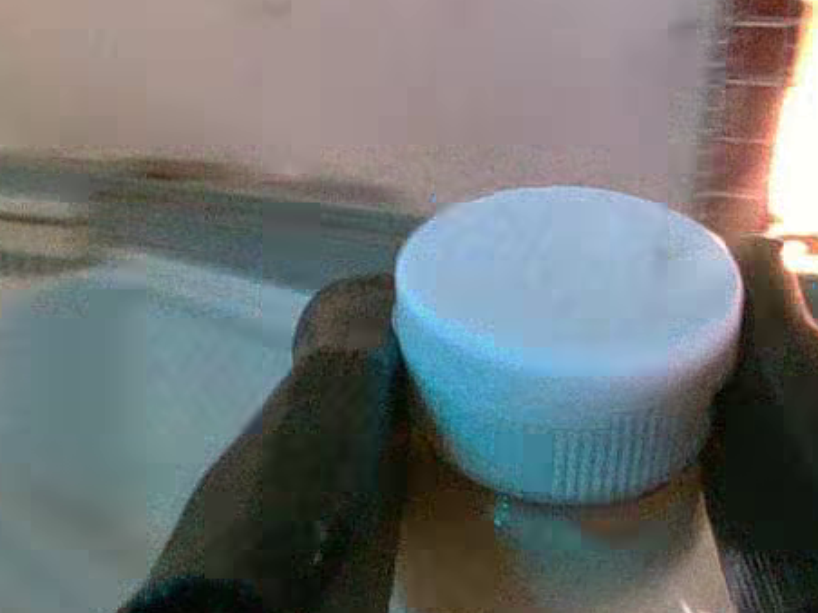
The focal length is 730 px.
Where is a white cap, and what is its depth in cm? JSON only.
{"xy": [565, 330], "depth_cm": 6.8}
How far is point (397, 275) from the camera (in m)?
0.078
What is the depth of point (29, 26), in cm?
87.7
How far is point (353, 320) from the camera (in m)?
0.078
